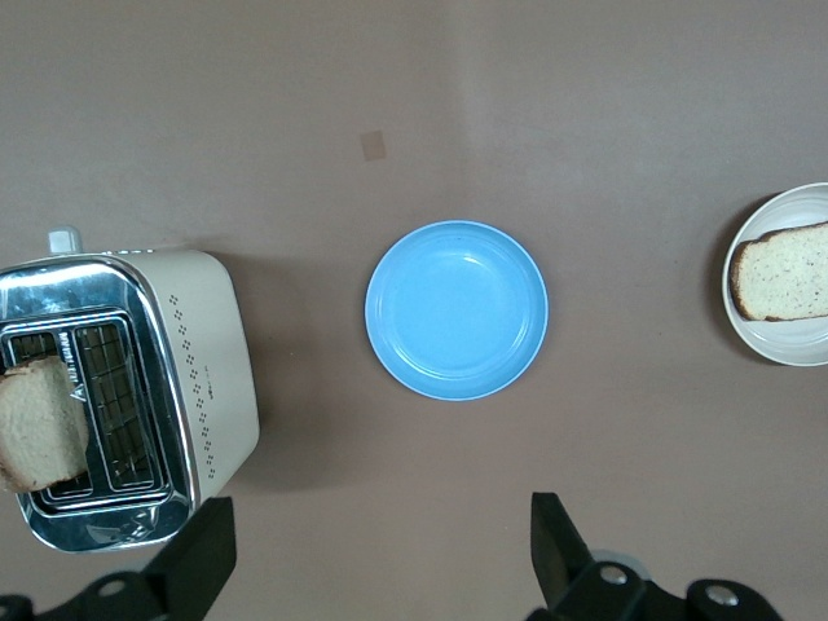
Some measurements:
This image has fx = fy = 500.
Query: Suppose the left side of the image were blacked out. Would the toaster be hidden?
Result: yes
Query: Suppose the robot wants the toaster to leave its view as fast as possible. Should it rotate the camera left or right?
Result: right
